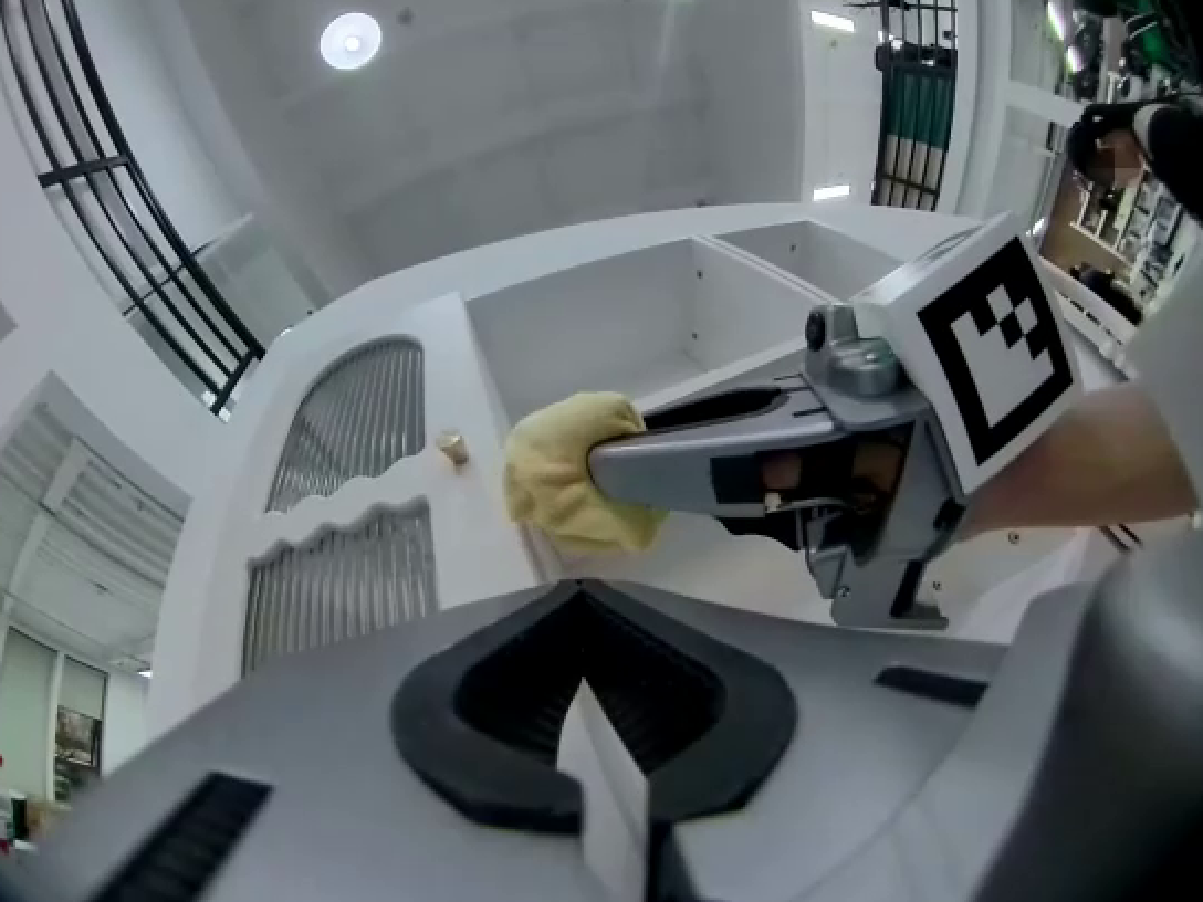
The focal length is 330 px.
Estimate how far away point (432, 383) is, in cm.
30.9
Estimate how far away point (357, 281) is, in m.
2.875
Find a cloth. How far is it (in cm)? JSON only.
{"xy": [565, 472], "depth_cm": 15.4}
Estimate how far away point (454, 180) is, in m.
2.593
